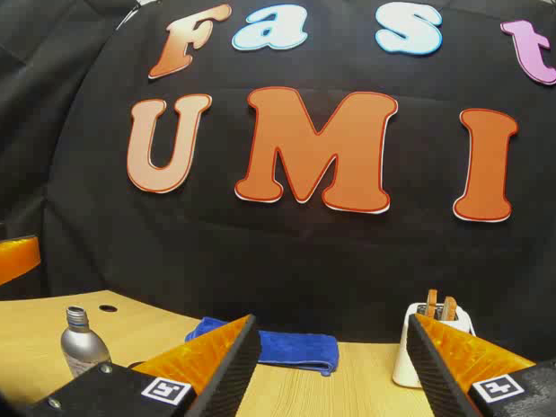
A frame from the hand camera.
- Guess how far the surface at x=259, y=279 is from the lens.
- Around 0.70 m.
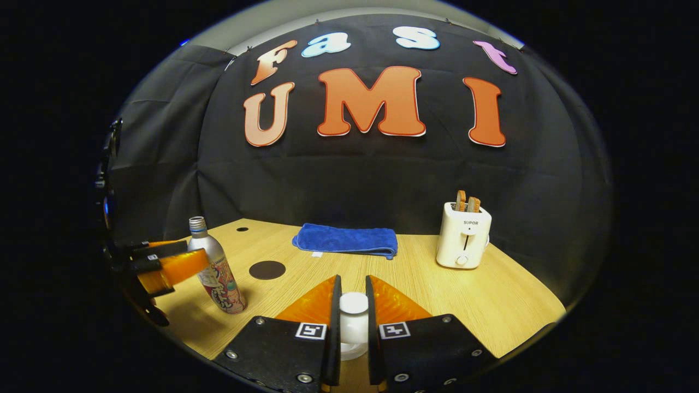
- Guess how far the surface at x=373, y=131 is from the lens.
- Around 0.54 m.
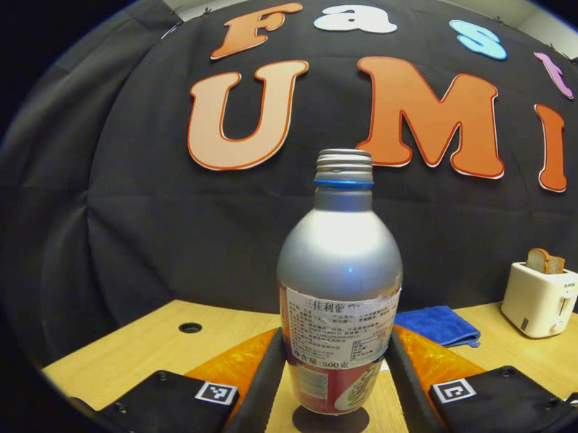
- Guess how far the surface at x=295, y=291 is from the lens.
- Around 0.09 m.
